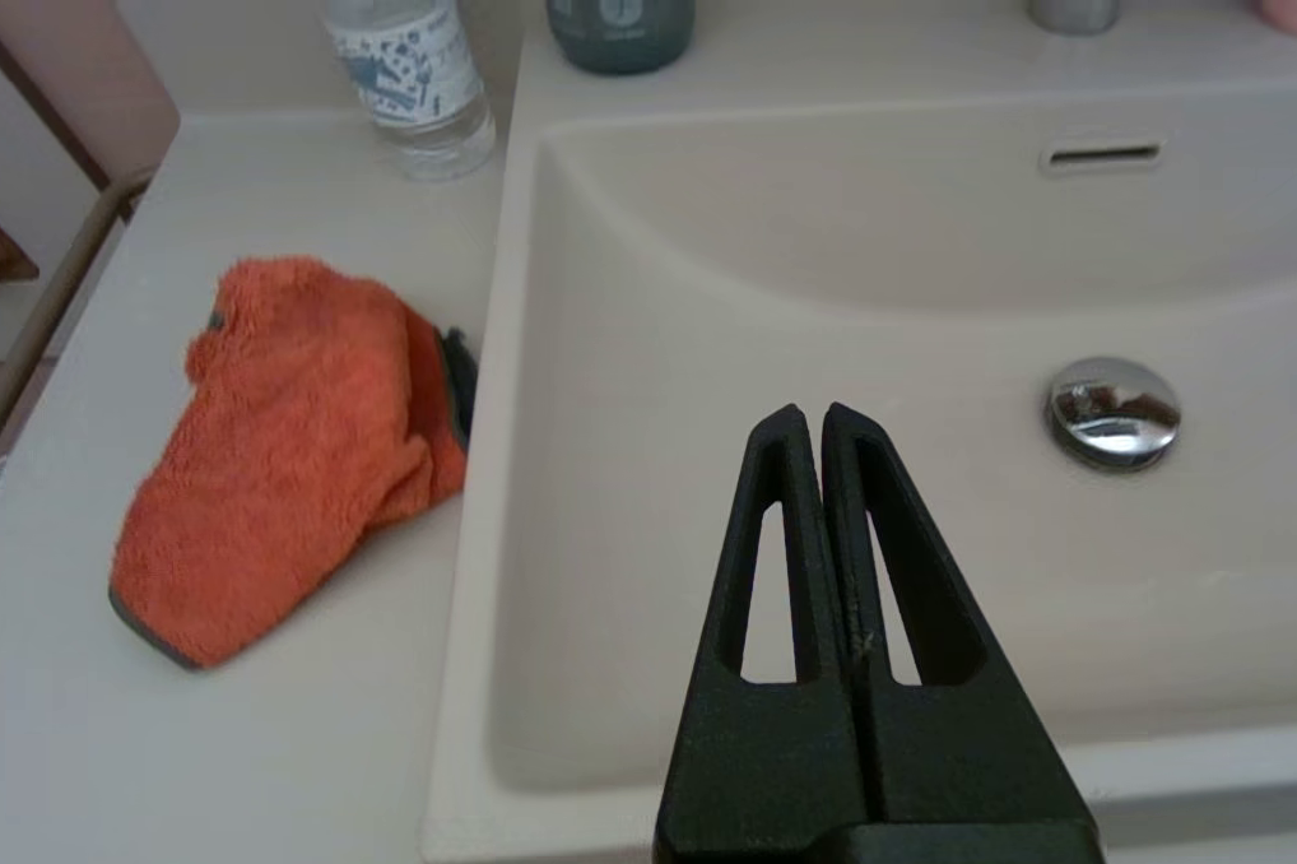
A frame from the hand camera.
Camera-wise, the chrome drain plug or the orange-red towel, which is closer?
The orange-red towel.
How long is the orange-red towel from one end to the other in cm?
Approximately 16cm.
Can you measure the chrome drain plug to the orange-red towel in cm?
Approximately 39cm.
